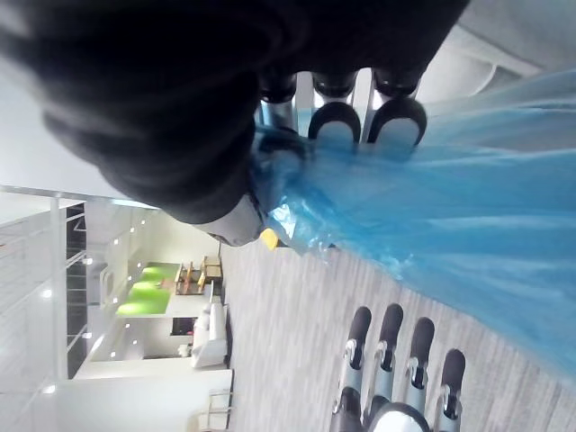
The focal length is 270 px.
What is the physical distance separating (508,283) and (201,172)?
0.082m

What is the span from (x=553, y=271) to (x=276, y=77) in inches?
3.33

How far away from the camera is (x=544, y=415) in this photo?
55.3cm

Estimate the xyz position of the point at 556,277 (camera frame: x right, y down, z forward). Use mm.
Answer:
(70, 14, 68)

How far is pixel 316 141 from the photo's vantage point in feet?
0.287

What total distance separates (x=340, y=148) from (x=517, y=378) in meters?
0.834

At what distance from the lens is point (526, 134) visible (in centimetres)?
17.2

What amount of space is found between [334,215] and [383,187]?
0.017 m

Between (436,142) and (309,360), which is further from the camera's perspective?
(309,360)

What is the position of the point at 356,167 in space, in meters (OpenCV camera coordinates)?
(0.023, -0.017, 0.083)

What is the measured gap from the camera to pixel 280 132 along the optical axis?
8.7 cm

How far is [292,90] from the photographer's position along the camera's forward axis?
77 millimetres

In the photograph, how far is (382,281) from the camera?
111.8cm

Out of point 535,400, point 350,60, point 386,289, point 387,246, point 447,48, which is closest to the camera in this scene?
point 350,60

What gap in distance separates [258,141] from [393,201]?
0.145 ft

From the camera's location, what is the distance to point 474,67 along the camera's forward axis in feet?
1.437

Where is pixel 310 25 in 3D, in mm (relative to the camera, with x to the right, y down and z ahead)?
(5, -34, 47)

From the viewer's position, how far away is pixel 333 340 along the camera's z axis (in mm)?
1444

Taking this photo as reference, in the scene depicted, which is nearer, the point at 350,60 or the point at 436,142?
the point at 350,60

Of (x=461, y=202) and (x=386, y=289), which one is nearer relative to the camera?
(x=461, y=202)

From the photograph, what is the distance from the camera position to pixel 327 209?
0.262 feet

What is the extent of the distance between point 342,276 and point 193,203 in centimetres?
143.5

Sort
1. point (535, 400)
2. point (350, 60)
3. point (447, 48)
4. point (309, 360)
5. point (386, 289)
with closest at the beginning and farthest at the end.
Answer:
point (350, 60) < point (447, 48) < point (535, 400) < point (386, 289) < point (309, 360)
